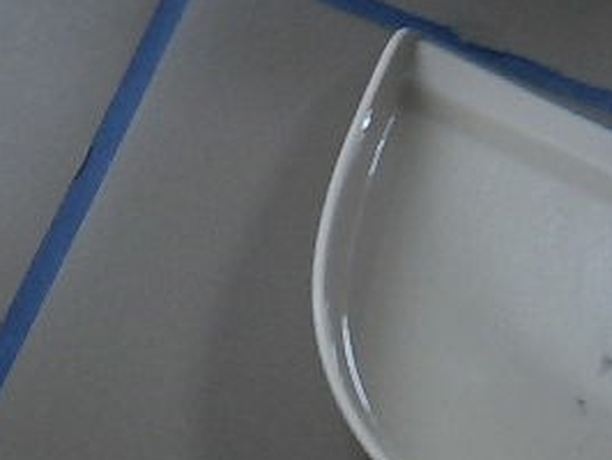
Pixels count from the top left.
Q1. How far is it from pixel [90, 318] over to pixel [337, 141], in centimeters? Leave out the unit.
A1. 11

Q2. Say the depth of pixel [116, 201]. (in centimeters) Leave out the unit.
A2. 37

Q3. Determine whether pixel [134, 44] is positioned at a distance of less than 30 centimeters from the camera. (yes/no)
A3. No.

